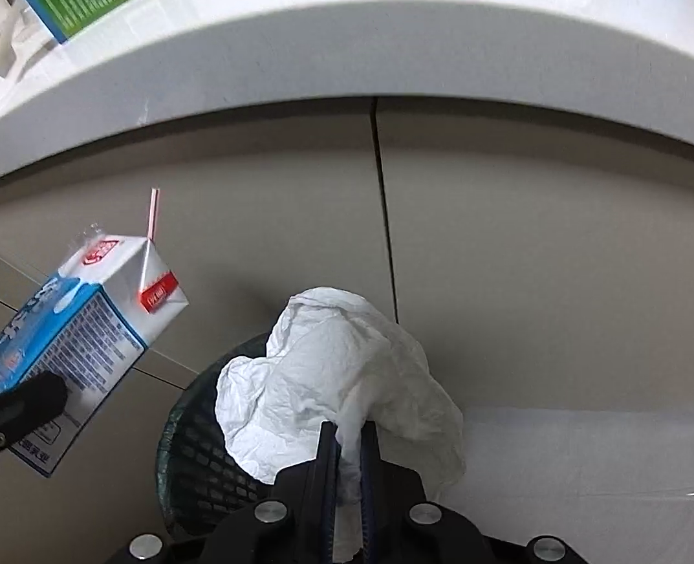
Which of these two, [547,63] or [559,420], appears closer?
[547,63]

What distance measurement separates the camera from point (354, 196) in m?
0.21

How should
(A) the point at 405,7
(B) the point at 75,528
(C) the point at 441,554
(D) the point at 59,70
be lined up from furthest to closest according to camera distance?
1. (B) the point at 75,528
2. (D) the point at 59,70
3. (A) the point at 405,7
4. (C) the point at 441,554

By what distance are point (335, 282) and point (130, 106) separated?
0.20m

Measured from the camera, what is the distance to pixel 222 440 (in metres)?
0.43

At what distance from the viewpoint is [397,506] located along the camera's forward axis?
7.3 centimetres

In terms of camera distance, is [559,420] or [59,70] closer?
[59,70]

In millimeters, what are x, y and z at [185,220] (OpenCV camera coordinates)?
(-106, -43, 246)

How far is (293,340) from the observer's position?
133 mm

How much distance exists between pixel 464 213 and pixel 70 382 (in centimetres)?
20.2

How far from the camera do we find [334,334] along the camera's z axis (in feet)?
0.41

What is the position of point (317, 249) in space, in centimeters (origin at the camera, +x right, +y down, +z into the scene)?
(-1.9, -2.2, 26.4)

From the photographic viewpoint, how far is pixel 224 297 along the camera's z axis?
36.4 cm

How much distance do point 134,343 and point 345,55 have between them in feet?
0.46

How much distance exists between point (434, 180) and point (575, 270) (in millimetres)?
121

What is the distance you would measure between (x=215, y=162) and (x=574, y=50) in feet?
0.55

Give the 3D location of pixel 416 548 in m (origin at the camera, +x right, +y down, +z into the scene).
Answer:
(0.013, 0.049, 0.061)

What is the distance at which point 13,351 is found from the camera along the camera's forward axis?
0.394 ft

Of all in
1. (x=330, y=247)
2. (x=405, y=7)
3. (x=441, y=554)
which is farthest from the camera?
(x=330, y=247)

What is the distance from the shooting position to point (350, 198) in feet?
0.69

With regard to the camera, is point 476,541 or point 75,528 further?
point 75,528

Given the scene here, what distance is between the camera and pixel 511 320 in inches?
12.59

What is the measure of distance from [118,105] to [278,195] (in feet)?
0.34
